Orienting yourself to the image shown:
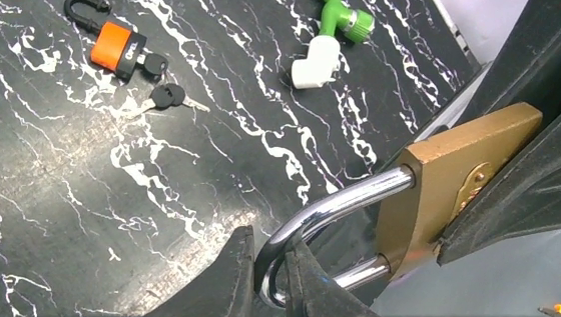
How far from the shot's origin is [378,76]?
61.6 centimetres

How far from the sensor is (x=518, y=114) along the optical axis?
0.461ft

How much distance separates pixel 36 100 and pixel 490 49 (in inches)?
26.83

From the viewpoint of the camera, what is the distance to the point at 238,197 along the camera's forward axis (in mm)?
489

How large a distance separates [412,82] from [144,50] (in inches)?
15.03

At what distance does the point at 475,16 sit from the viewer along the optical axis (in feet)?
2.380

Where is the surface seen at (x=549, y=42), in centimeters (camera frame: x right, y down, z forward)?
(8.9, -3.8, 14.6)

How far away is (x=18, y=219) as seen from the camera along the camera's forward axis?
38.7 centimetres

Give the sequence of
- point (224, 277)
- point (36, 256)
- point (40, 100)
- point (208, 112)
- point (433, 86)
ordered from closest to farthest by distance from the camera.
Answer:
1. point (224, 277)
2. point (36, 256)
3. point (40, 100)
4. point (208, 112)
5. point (433, 86)

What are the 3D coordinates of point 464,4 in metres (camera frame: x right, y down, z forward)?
(0.301, -0.252, 0.726)

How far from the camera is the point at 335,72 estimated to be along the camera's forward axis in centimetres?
58.3

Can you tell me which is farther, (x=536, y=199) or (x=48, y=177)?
(x=48, y=177)

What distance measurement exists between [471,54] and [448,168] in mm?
685

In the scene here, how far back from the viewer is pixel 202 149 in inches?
18.87

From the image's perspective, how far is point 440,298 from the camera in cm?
60.3

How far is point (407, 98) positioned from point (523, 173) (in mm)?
515

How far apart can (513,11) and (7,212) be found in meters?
0.727

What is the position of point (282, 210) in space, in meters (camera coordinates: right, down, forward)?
(0.002, 0.062, 0.512)

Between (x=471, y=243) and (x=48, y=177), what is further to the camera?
(x=48, y=177)

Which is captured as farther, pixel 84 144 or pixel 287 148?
pixel 287 148

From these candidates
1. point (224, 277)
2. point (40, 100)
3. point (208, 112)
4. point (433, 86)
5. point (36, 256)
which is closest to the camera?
point (224, 277)

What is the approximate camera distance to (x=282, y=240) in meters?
0.123

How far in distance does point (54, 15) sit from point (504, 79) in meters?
0.426
